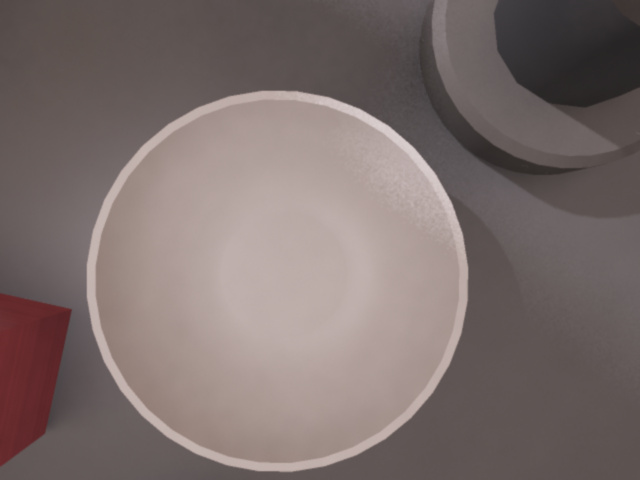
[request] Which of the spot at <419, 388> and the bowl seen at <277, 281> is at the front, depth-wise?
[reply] spot at <419, 388>
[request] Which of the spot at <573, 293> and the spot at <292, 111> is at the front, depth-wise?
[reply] spot at <292, 111>
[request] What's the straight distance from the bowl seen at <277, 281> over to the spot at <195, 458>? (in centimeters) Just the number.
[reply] 8.3
